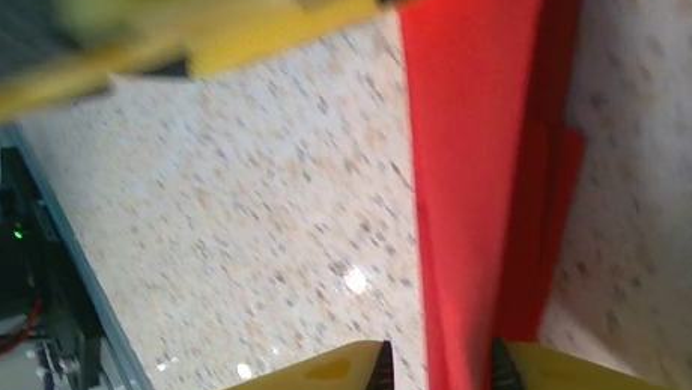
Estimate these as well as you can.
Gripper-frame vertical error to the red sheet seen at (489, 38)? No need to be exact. Moving 44 mm up aligns it.
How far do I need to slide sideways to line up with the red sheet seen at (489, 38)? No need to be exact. Maybe 8 mm to the right.
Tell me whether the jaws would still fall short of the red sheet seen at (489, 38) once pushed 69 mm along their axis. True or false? false
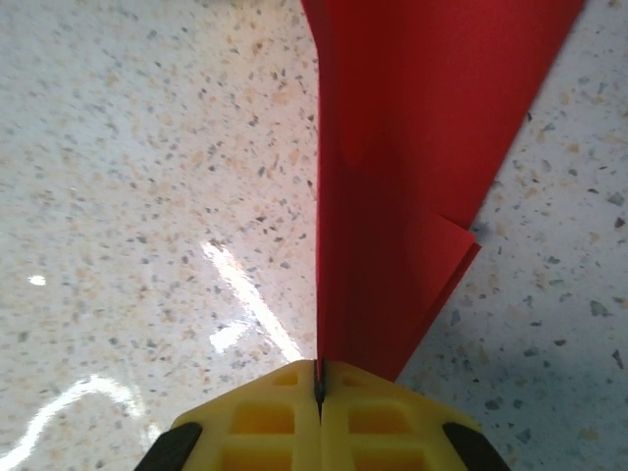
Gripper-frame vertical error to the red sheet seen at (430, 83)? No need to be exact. Moving 64 mm up aligns it.
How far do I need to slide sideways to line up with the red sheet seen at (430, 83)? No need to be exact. Maybe 30 mm to the right.
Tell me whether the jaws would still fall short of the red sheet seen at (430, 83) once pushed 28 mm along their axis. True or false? true
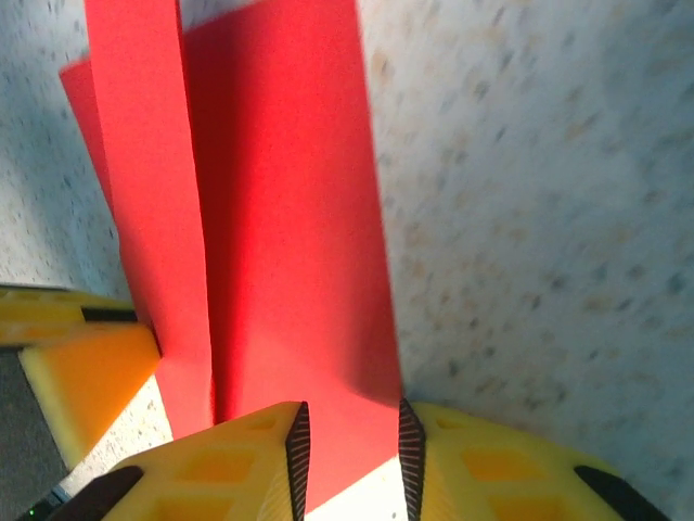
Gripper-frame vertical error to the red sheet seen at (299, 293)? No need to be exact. Moving 22 mm up aligns it.
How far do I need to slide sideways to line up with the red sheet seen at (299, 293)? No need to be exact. Maybe 13 mm to the left.
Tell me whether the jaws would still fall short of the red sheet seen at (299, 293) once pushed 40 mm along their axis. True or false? false
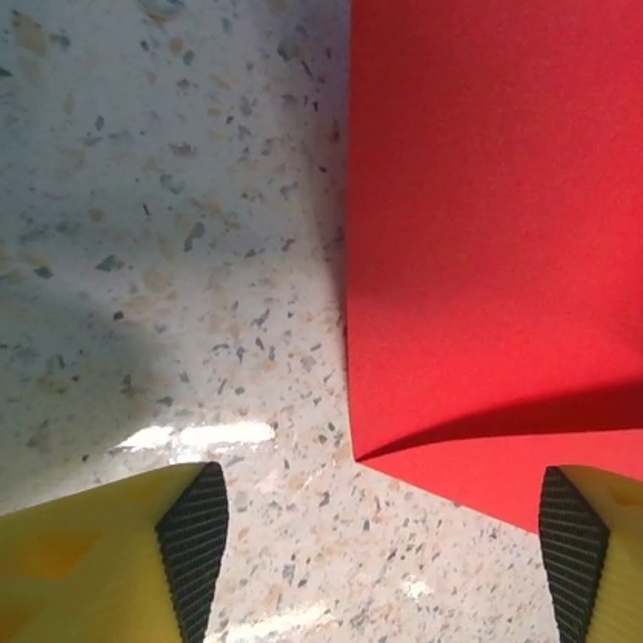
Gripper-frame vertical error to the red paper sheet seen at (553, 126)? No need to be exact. Moving 47 mm up aligns it.
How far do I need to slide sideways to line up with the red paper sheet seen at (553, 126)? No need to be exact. Maybe 30 mm to the right.
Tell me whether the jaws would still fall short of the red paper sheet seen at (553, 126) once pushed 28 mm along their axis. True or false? true
